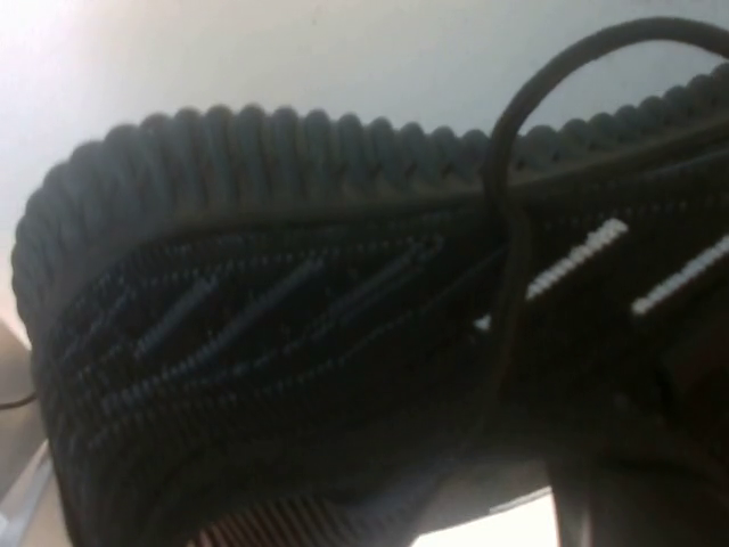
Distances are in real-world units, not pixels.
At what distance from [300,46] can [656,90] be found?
10.2 cm

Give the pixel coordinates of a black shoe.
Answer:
(286,342)

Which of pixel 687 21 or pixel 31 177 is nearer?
pixel 687 21

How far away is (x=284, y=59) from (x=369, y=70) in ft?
0.09

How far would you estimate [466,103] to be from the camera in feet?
0.66

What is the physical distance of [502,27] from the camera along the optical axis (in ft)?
0.64

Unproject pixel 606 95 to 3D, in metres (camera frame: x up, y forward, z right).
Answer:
(0.052, 0.194, 0.071)

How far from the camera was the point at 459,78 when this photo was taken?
0.20 meters

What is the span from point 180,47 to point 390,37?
0.06 m

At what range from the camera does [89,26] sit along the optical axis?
0.694 ft

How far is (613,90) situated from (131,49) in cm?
14.3

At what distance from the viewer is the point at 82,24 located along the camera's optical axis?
8.34 inches

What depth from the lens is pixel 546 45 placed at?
194 millimetres

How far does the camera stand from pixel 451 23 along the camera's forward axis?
19.6 cm

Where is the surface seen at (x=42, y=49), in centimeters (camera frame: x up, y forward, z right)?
(7.2, 21.6, -9.7)

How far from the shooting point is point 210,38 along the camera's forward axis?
8.15 inches
